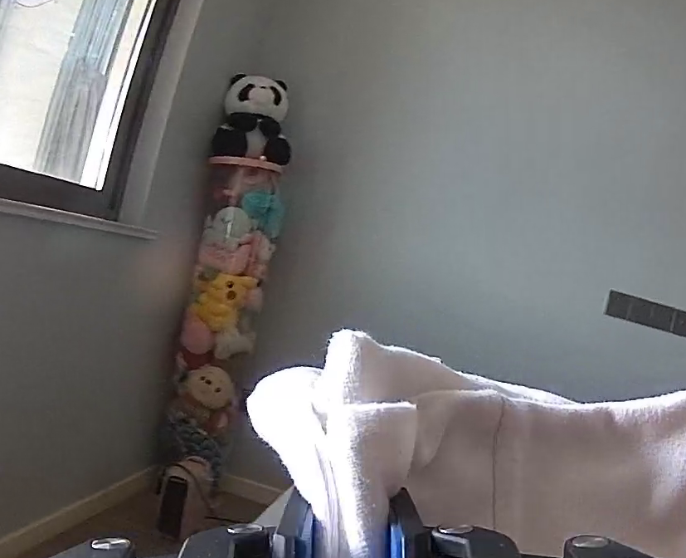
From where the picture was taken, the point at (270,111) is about 215.6 cm away.
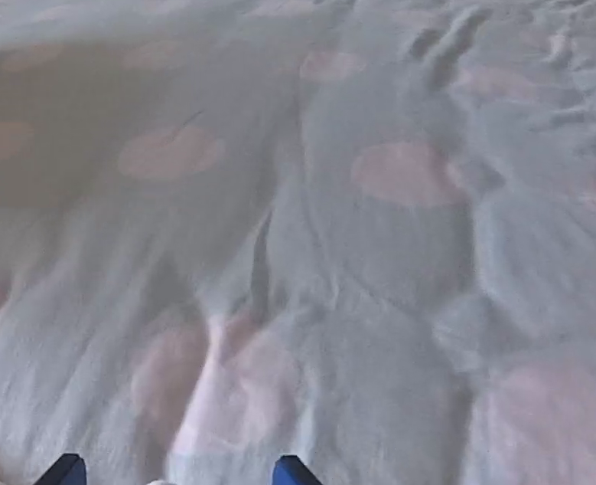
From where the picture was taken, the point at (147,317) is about 26.1 cm away.
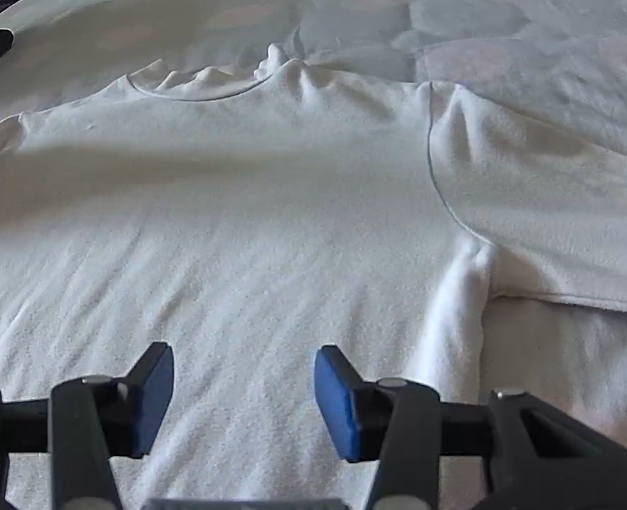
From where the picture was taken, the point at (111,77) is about 50.7 cm away.
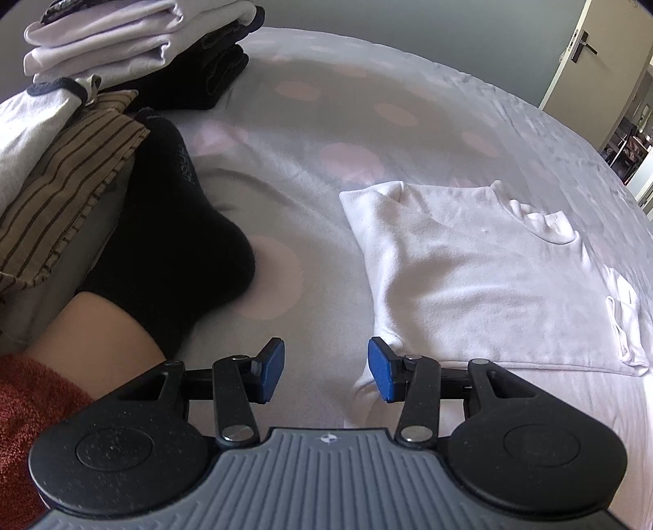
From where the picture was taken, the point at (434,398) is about 7.4 cm away.
